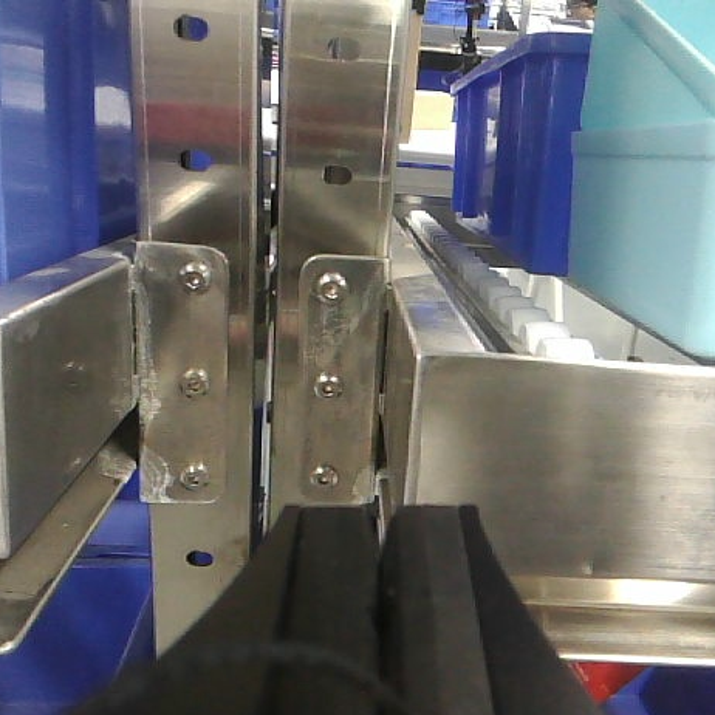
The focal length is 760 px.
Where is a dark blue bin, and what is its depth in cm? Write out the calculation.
Position in the image: (519, 101)
Opposite edges: (502, 249), (523, 38)
Size in the image = √((523 - 502)² + (249 - 38)²) = 212 px
True size ≈ 17.4 cm
Depth = focal length × true size / size in the image = 760 × 17.4 / 212 = 62.4 cm
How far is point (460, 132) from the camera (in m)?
0.882
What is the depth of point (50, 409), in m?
0.257
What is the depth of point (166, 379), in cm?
34.3
